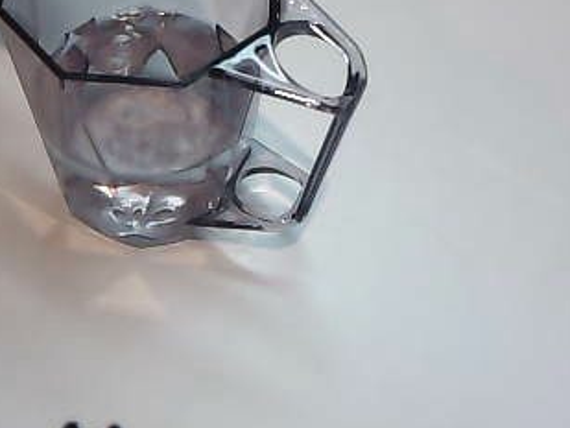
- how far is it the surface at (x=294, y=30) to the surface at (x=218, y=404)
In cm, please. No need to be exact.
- 12 cm.
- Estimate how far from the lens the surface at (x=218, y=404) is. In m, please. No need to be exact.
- 0.27 m.
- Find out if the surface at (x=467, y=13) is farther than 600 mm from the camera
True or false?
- False.
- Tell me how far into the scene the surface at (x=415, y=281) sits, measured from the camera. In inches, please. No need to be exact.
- 12 in.
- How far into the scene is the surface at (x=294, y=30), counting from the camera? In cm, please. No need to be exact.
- 23 cm.
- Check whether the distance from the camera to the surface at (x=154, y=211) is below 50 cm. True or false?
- True.
